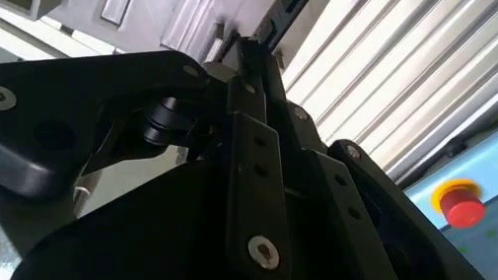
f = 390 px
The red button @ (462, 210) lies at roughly 28.9 centimetres from the camera.
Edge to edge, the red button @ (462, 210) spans 2.7 centimetres.
